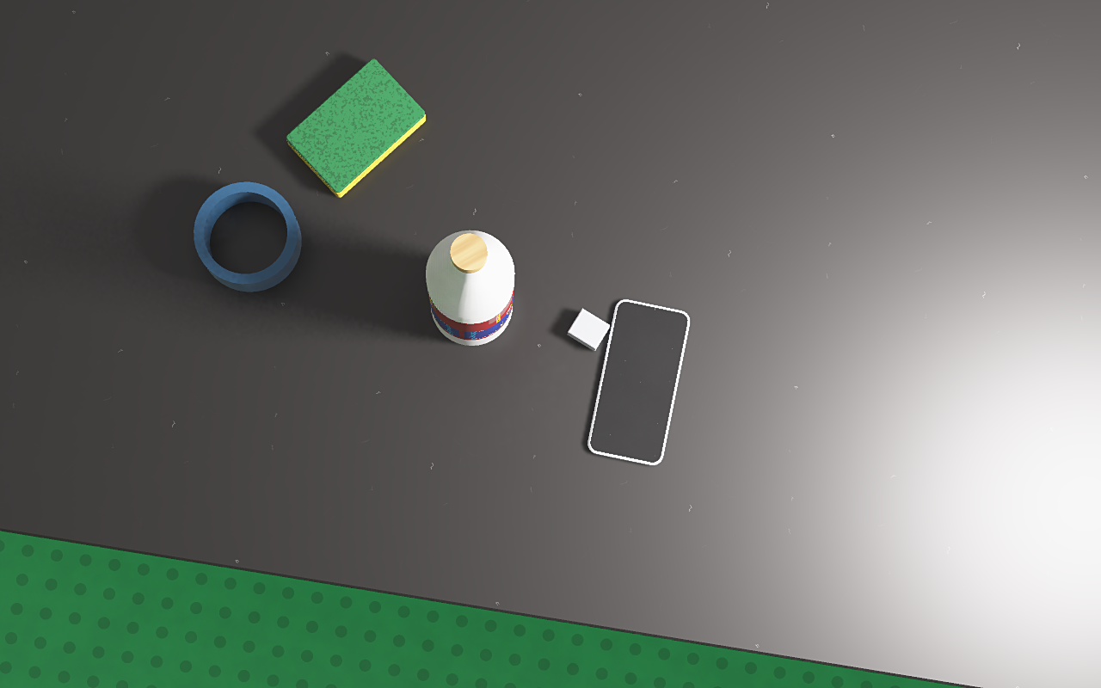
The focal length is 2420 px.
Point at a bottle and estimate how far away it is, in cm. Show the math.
Location: (470, 287)
Edge pixels: (427, 288), (513, 288)
Apparent span = 513 - 427 = 86 px
Real span ≈ 7.2 cm
Distance = focal length * real span / apparent span = 2420 * 7.2 / 86 = 202.6 cm
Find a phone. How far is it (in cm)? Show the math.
Location: (638, 382)
Edge pixels: (623, 459), (654, 305)
Apparent span = sqrt((654 - 623)^2 + (459 - 305)^2) = 157 px
Real span ≈ 14.6 cm
Distance = focal length * real span / apparent span = 2420 * 14.6 / 157 = 225.0 cm
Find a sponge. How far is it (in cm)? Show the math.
Location: (356, 127)
Edge pixels: (310, 169), (401, 87)
Apparent span = sqrt((401 - 310)^2 + (169 - 87)^2) = 122 px
Real span ≈ 11.4 cm
Distance = focal length * real span / apparent span = 2420 * 11.4 / 122 = 226.1 cm
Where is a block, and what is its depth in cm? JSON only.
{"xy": [588, 329], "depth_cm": 222.7}
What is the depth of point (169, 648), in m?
3.097
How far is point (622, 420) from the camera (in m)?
2.230
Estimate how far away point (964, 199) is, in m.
2.273
